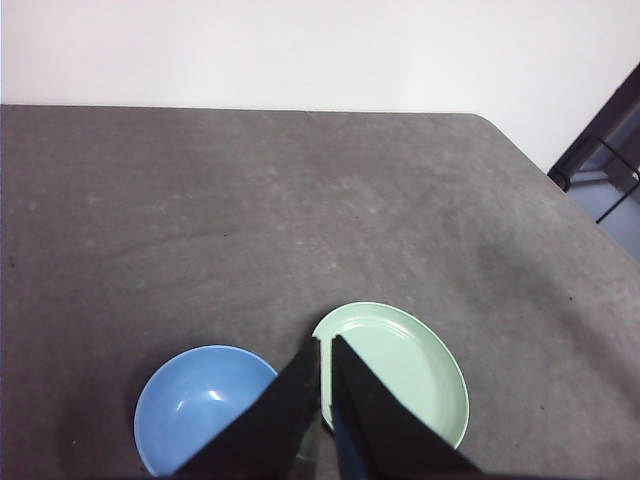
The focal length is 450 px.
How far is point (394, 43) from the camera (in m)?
0.886
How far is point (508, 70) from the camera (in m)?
1.120
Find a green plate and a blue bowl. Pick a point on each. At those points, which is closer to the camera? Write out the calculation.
Green plate: pixel (403, 352), depth ≈ 57.3 cm
Blue bowl: pixel (201, 390), depth ≈ 45.3 cm
Comparison: 45.3 < 57.3
Closer to the camera: blue bowl
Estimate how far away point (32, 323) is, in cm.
44.9
